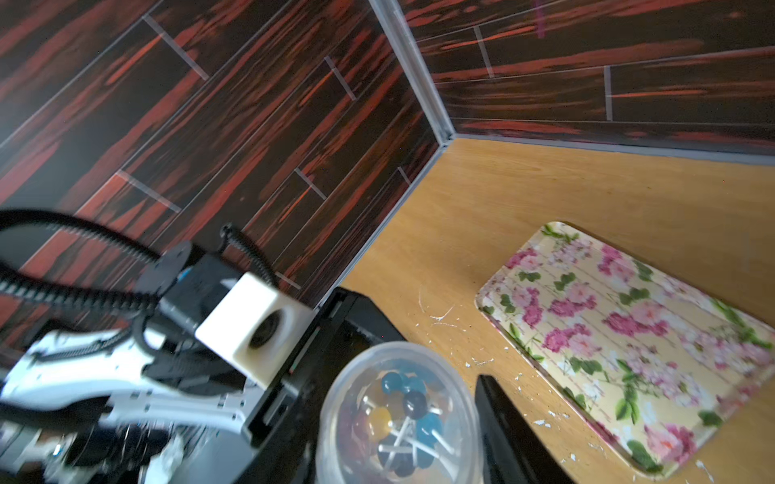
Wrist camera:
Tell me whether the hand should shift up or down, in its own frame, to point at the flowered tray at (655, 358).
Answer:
The gripper should go down.
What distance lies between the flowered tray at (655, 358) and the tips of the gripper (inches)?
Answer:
About 16.5 inches straight-line.
